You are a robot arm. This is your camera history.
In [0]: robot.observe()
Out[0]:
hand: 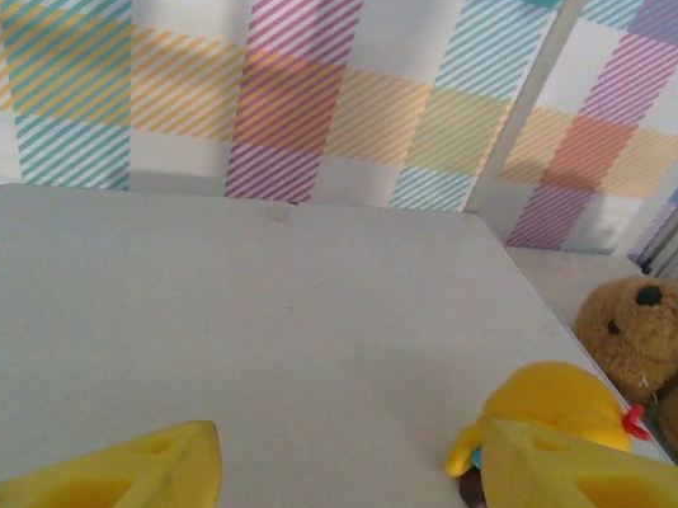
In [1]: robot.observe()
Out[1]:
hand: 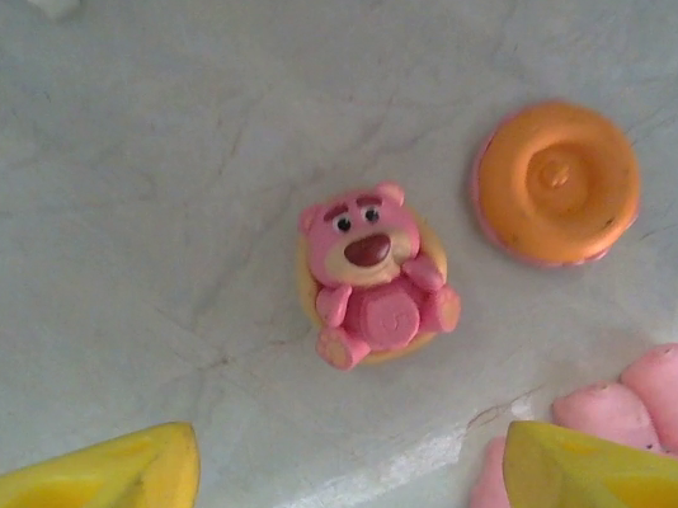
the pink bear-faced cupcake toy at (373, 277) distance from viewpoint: 0.153 meters.
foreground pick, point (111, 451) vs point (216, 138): Point (111, 451).
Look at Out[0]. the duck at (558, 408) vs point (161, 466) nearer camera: Point (161, 466).
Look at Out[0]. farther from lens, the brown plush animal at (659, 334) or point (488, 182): Point (488, 182).
